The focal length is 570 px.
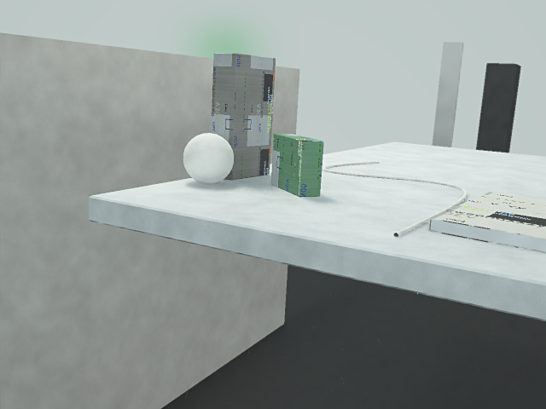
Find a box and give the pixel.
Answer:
(297,164)

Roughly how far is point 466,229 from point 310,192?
0.711 feet

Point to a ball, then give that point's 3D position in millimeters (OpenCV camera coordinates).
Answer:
[208,158], at (-81, -59, 725)

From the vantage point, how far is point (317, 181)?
2.327ft

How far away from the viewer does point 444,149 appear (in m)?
1.448

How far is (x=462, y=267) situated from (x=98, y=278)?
821mm

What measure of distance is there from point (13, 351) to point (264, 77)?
61.7 cm

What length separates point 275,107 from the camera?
5.305ft

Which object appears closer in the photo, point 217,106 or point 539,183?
point 217,106

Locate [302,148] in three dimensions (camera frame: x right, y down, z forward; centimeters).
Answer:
(3.5, -6.7, 69.2)

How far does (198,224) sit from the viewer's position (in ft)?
1.882

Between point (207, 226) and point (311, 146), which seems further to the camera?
point (311, 146)

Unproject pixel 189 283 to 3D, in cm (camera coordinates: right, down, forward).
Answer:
(-19.9, 18.9, 137.5)

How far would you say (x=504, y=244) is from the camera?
52.6 centimetres

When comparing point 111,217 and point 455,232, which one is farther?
point 111,217

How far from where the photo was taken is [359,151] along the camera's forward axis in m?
1.291

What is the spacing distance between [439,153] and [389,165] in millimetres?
326

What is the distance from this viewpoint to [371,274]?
0.490 meters

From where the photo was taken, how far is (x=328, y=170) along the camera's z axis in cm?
92.9
